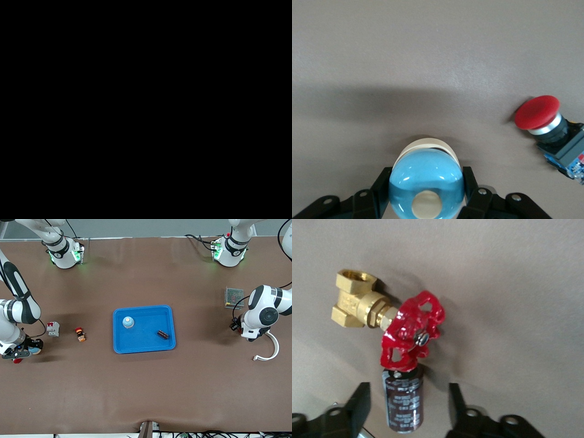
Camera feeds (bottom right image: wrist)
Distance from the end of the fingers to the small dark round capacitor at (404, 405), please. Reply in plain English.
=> I estimate 1.9 centimeters.
